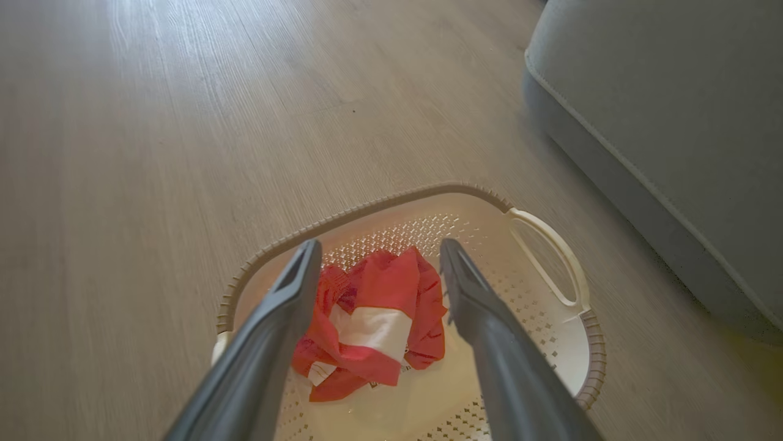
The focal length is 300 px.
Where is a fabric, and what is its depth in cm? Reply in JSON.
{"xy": [376, 325], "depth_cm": 26.6}
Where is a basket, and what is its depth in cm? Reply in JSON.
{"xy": [428, 409], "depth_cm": 33.1}
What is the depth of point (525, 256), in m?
0.306
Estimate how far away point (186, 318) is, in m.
0.370
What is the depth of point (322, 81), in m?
0.605
